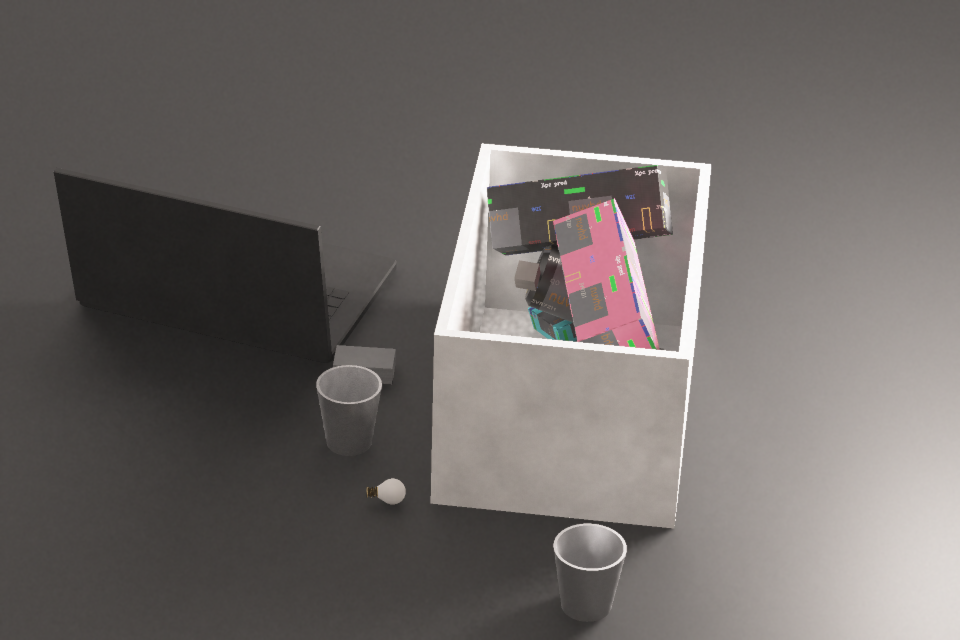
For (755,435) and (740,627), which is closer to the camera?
(740,627)

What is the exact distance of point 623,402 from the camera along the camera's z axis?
2752mm

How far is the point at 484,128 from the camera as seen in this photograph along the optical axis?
3.499 meters

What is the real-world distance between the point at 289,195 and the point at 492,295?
0.350 m

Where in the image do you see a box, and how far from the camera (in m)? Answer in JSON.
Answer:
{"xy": [562, 197], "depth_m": 2.948}

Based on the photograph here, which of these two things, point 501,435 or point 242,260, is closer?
point 501,435

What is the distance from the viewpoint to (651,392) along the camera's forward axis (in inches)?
107.87

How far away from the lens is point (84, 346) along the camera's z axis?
121.13 inches

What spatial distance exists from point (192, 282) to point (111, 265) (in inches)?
4.01

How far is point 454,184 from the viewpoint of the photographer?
11.103ft

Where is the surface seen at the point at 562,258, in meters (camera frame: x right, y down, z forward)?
(0.088, -0.065, 2.852)

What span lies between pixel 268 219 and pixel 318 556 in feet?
1.282

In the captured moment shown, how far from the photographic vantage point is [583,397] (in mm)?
2754

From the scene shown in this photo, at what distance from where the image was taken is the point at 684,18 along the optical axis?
3759mm

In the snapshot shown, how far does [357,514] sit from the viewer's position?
2.841 metres

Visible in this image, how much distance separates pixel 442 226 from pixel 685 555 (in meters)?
0.672

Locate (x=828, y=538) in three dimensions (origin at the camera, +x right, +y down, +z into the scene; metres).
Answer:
(0.367, 0.230, 2.830)

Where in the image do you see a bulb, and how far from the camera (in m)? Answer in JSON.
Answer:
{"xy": [388, 491], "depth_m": 2.840}
